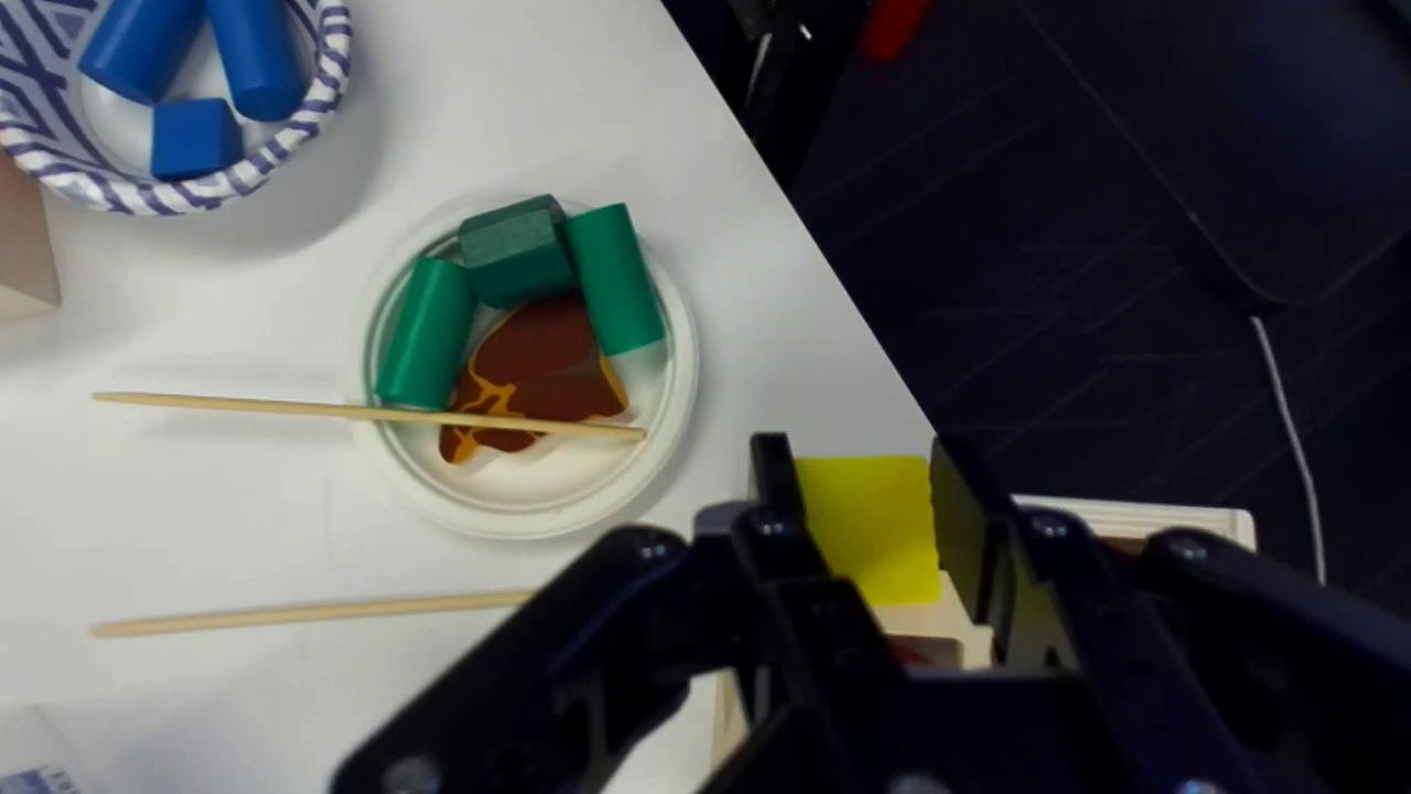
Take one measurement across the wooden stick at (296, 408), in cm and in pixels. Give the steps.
Physical size ~ 22.6 cm
Opposite edges: (93, 393), (645, 434)
Size in the image = sqrt((645 - 93)**2 + (434 - 393)**2) = 554 px
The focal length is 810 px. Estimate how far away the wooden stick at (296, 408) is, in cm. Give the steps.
Distance = focal length * physical size / size in the image = 810 * 22.6 / 554 = 33.0 cm
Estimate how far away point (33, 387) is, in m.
0.35
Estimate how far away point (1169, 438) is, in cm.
125.5
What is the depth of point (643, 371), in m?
0.36
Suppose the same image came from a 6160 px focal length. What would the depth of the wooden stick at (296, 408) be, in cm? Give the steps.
Distance = focal length * physical size / size in the image = 6160 * 22.6 / 554 = 251.3 cm
